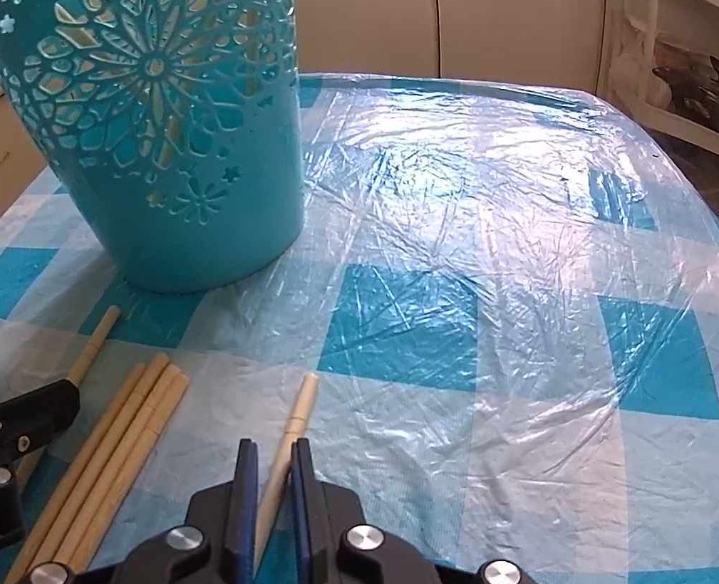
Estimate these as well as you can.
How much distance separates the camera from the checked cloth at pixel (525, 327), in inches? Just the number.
6
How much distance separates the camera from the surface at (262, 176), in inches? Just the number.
6
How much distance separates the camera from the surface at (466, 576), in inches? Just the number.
3
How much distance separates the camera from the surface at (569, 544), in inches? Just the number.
4
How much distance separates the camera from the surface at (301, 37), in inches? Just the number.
36
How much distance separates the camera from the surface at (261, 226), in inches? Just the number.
7
